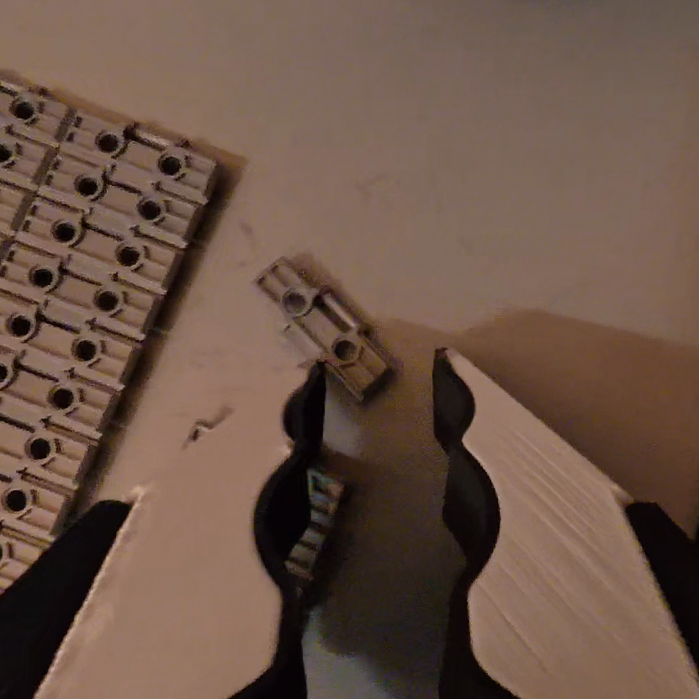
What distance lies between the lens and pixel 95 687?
67mm

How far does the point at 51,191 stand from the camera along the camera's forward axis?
0.169m

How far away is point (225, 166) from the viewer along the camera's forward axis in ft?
0.586

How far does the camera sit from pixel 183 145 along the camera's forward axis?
174mm

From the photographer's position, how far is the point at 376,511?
0.152m

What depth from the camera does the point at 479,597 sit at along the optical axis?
0.250 ft

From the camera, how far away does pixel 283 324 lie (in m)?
0.166

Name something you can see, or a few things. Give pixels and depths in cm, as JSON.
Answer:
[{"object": "table", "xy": [489, 156], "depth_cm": 17.8}]

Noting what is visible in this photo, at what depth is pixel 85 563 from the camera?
0.273 feet
